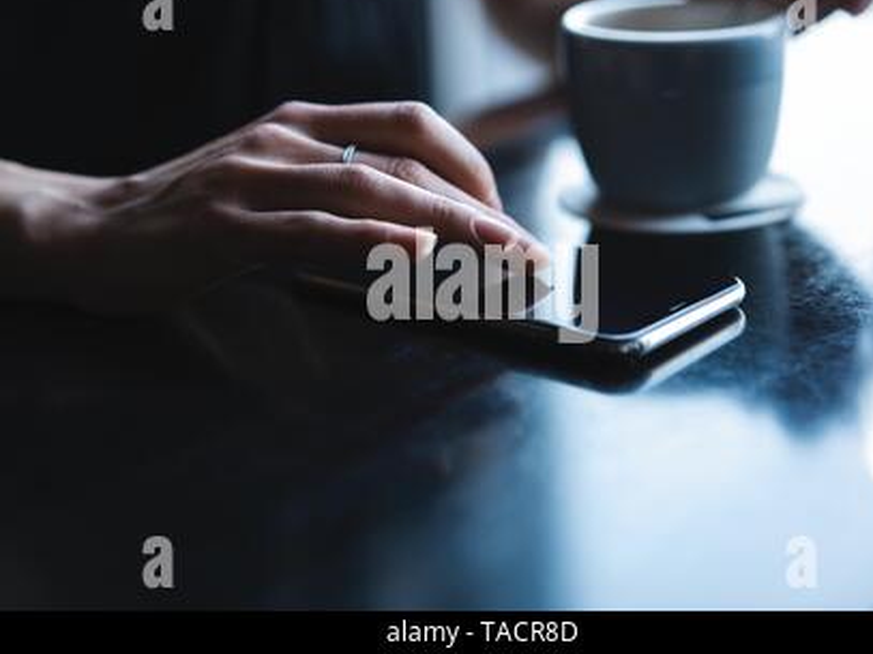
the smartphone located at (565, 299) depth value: 56.0 centimeters
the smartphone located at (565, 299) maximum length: 13.5 centimeters
